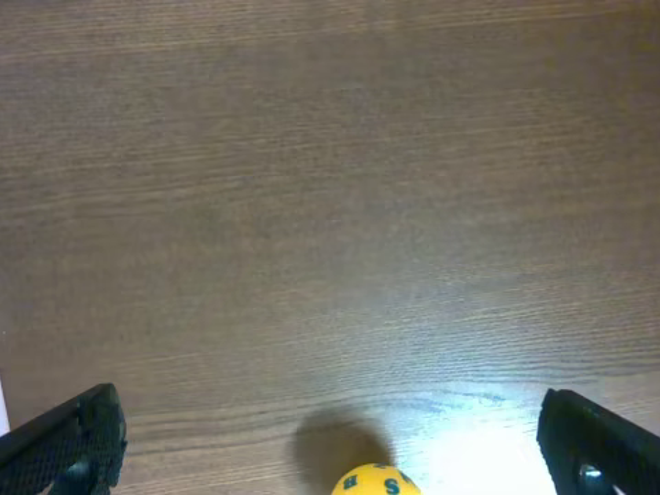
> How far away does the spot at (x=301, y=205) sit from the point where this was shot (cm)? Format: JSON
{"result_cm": 30.7}
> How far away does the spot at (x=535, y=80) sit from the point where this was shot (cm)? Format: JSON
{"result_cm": 32.1}
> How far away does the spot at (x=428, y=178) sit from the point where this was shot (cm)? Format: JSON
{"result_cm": 31.6}
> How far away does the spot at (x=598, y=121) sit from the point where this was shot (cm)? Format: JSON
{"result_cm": 32.8}
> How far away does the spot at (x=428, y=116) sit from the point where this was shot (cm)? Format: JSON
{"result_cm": 31.4}
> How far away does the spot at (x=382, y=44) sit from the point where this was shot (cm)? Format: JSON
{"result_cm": 30.7}
